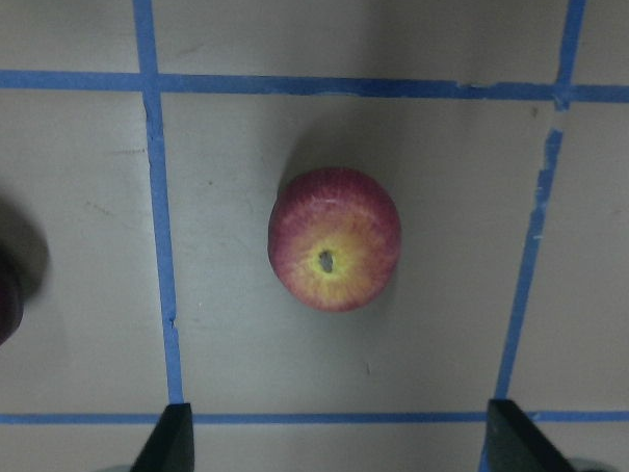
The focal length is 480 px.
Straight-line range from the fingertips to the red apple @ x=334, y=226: 4.1 inches.
